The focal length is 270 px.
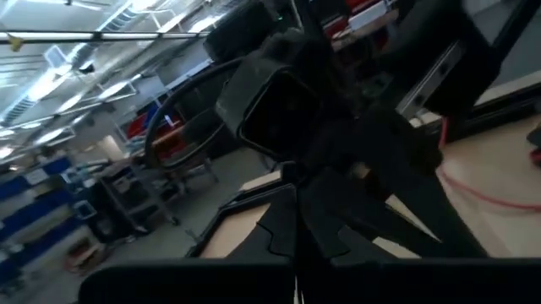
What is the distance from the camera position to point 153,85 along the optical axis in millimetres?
5072

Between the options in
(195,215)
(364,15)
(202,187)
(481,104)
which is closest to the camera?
(481,104)

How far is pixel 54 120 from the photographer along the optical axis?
477.5 centimetres

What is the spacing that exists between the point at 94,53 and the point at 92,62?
0.550 ft

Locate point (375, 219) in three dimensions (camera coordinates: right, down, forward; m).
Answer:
(0.049, 0.031, 0.130)

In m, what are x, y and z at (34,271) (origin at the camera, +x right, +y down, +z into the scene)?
(-3.328, 1.639, 3.792)

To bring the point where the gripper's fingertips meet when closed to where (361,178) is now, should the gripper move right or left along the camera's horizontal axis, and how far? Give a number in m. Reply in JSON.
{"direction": "right", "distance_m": 0.036}

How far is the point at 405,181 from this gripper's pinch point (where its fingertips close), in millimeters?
50

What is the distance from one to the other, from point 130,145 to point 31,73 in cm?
197.1

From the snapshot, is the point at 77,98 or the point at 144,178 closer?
the point at 144,178

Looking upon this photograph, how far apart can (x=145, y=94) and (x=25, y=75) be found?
1.728 metres

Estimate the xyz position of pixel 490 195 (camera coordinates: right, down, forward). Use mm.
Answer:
(257, 48, 318)

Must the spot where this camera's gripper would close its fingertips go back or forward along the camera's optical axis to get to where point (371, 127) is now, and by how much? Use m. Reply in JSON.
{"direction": "forward", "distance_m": 0.028}

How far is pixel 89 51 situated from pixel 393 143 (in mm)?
5522

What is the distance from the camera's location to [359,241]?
65 mm

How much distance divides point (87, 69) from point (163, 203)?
3.119 m

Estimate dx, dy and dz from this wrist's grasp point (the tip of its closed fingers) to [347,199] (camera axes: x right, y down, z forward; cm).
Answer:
(2.8, 0.4, 2.9)

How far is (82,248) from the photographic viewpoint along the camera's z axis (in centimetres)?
348.2

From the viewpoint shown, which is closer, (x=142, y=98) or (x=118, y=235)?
(x=118, y=235)

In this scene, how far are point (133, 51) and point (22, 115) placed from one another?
83.66 inches

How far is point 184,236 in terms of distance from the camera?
2774 millimetres

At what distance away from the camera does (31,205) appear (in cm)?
390.7

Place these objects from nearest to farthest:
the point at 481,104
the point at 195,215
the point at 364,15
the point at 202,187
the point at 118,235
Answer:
the point at 481,104 < the point at 364,15 < the point at 195,215 < the point at 118,235 < the point at 202,187

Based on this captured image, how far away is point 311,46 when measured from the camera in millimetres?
148

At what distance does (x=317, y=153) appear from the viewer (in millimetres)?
159

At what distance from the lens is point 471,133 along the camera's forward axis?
17.48 inches
